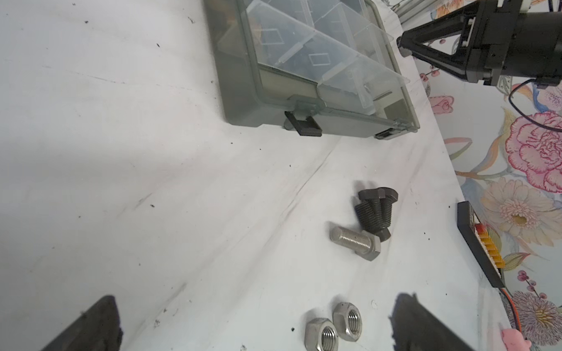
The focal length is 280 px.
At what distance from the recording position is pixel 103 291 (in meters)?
0.133

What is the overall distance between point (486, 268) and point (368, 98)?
459mm

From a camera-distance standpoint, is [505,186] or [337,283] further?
[505,186]

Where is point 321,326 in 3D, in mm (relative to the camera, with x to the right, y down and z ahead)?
(28, 102, 215)

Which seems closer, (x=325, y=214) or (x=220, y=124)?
(x=220, y=124)

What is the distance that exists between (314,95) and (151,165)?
0.209m

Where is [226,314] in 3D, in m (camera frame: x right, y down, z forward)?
(-0.035, 0.080, 0.177)

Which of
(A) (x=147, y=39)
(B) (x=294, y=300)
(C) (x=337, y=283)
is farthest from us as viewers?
(C) (x=337, y=283)

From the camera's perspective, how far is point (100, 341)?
3.26 inches

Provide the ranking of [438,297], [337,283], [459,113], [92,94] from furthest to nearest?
[459,113] → [438,297] → [337,283] → [92,94]

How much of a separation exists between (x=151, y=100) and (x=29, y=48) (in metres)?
0.066

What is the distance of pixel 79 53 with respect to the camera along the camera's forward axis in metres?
0.149

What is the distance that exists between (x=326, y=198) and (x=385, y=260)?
0.354 feet

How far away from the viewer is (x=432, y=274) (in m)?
0.406

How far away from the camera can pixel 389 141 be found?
1.440ft

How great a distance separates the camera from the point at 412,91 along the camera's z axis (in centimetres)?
59.9

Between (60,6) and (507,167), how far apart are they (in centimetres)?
79.3

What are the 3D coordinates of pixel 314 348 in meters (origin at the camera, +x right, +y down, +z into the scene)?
(0.022, 0.114, 0.209)

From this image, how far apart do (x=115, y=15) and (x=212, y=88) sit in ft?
0.263

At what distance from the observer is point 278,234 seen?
8.86 inches

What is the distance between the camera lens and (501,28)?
0.272m

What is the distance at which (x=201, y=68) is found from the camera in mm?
211

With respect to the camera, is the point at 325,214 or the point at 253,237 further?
the point at 325,214
